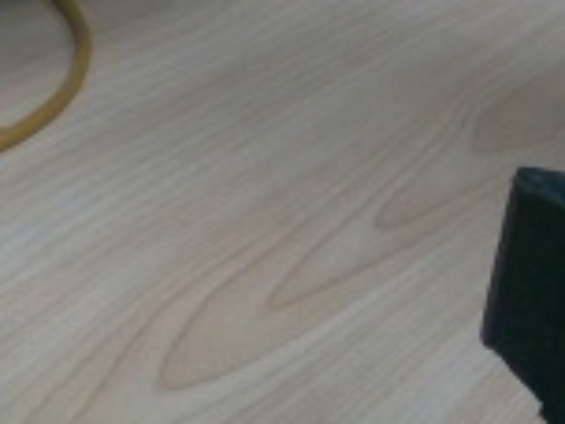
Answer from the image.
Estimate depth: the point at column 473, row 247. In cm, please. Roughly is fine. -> 25 cm
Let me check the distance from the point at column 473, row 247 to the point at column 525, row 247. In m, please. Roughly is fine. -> 0.15 m
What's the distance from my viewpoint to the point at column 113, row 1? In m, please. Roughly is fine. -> 0.31 m
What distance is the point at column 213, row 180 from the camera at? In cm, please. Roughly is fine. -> 24 cm
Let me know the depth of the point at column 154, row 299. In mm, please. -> 202 mm
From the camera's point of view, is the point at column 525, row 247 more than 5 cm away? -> Yes
